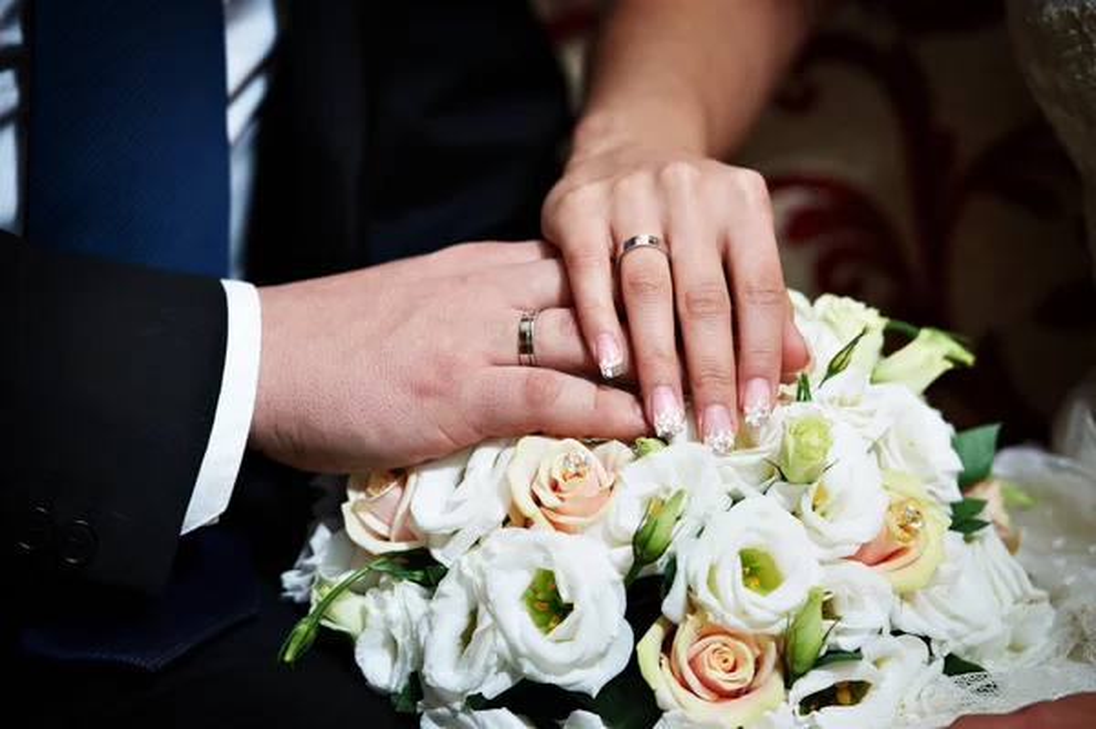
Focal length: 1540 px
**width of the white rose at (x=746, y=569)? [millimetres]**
Roughly 49 millimetres.

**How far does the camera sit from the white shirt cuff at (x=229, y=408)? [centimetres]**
Roughly 56.1 centimetres.

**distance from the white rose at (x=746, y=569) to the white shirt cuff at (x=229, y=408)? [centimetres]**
Roughly 19.9 centimetres.

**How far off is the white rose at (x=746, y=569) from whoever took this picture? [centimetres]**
Roughly 48.7 centimetres.

